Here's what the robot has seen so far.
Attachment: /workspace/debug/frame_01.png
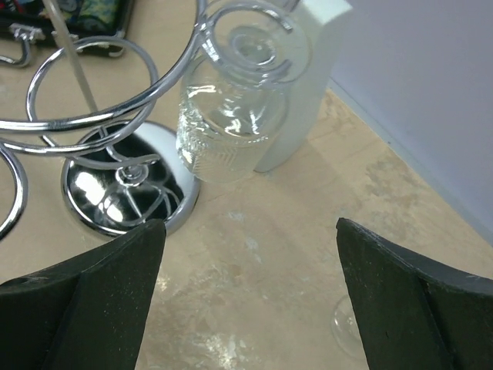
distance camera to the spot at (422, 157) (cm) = 46
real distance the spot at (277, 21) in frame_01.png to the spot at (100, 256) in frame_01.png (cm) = 14
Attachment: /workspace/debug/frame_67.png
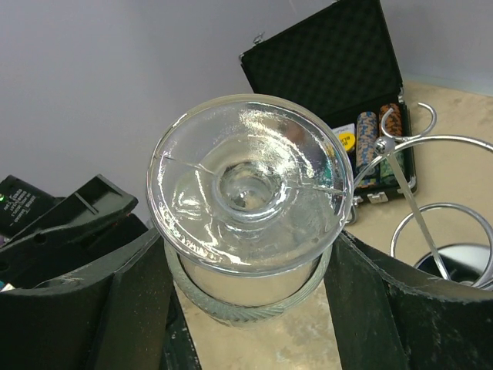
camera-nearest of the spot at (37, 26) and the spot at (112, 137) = spot at (37, 26)
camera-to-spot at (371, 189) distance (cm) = 50
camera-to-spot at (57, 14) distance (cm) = 64
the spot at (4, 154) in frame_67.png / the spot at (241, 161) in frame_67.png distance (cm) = 86
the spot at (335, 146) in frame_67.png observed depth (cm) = 10
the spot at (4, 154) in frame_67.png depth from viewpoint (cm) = 72
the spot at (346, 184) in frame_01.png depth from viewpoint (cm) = 41
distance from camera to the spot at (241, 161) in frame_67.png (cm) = 9
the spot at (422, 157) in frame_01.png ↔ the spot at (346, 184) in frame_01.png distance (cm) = 15
